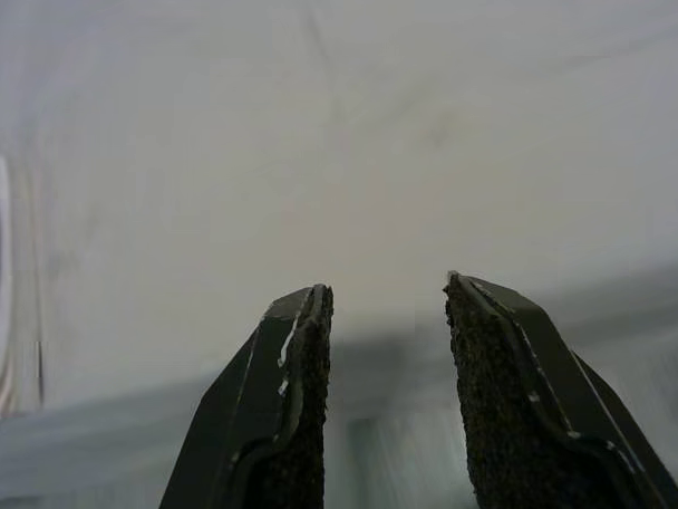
> distance from camera to pixel (393, 54) in centimetres? A rough figure will do. Tell me briefly.
Roughly 29 centimetres.
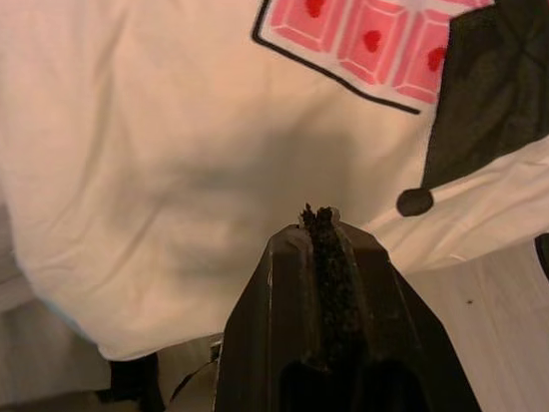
> distance from camera to pixel (414, 121) in centimetres? A rough figure will do. Tell me briefly.
Roughly 20 centimetres.
